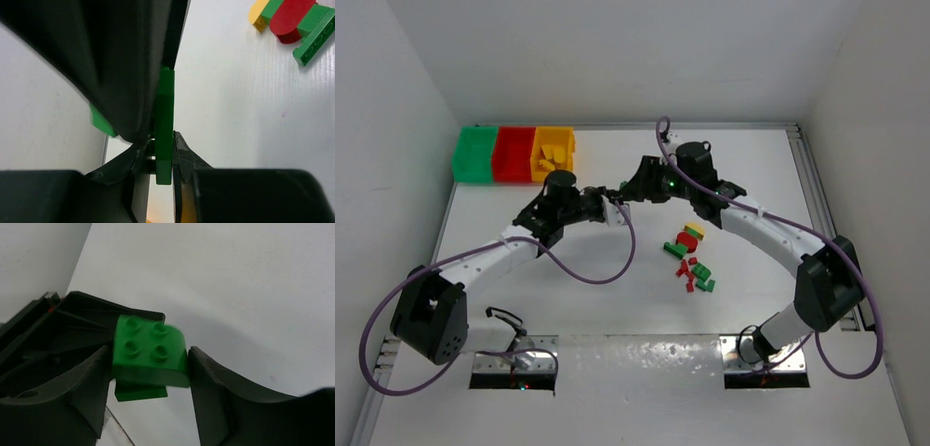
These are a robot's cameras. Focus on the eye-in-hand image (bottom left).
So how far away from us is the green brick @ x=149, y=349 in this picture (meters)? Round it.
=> 0.13 m.
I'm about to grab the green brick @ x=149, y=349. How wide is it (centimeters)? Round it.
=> 4 cm.
